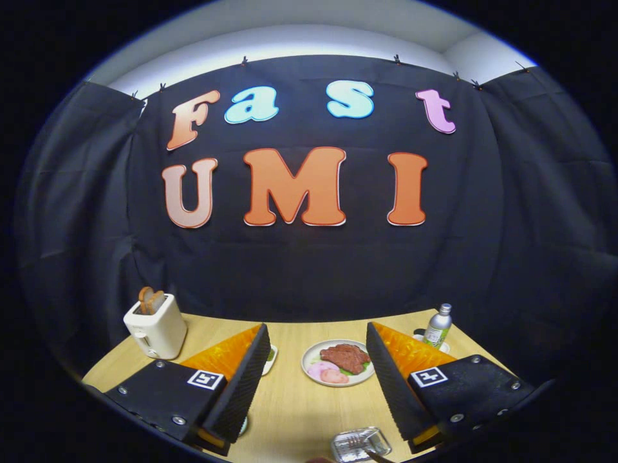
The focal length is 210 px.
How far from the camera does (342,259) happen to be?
766 millimetres

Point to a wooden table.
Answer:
(286, 411)

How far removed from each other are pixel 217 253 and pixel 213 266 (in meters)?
0.073

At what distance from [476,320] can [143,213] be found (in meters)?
1.834

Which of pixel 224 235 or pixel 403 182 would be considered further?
pixel 224 235

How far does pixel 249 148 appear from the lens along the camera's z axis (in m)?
0.716

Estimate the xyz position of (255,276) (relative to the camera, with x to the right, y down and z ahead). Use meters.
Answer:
(-0.214, 0.206, 0.808)

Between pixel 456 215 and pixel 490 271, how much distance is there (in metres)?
0.403

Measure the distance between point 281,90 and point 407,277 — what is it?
3.314 ft

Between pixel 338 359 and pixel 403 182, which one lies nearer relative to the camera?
pixel 338 359

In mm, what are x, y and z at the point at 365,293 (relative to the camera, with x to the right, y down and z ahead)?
(223, 283, 786)

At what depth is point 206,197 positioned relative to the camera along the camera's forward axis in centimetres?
76.5

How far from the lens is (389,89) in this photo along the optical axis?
629mm

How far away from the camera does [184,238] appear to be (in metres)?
0.814

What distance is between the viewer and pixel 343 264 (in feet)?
2.523

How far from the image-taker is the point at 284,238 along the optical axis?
30.24 inches

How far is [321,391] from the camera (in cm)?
35.4
